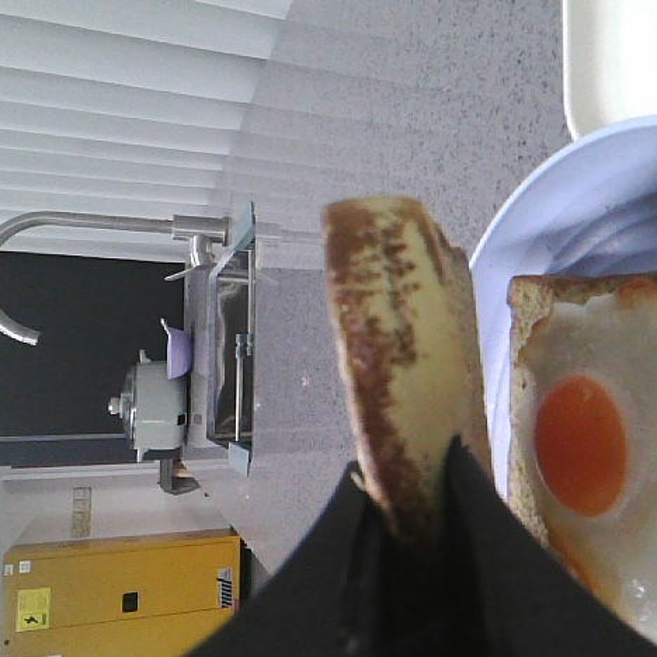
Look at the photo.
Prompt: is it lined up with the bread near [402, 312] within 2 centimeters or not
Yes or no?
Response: no

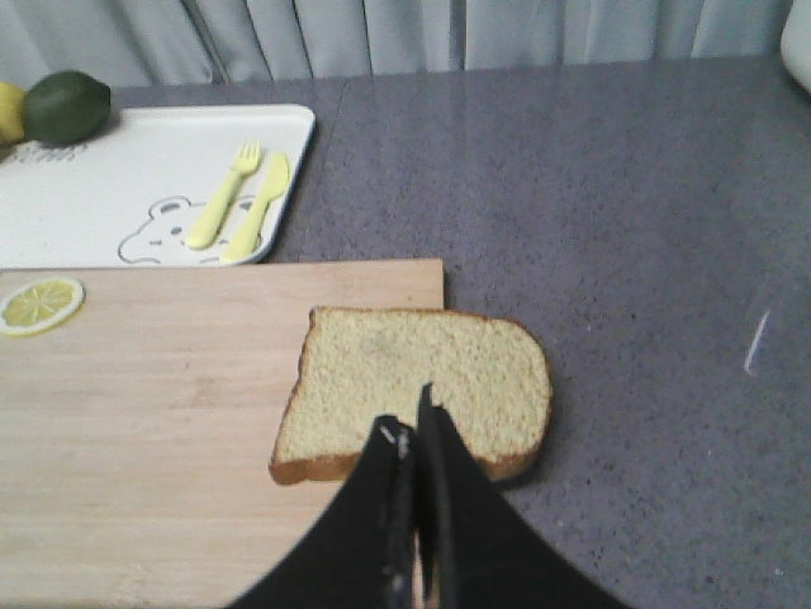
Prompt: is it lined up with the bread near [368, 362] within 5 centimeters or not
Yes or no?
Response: no

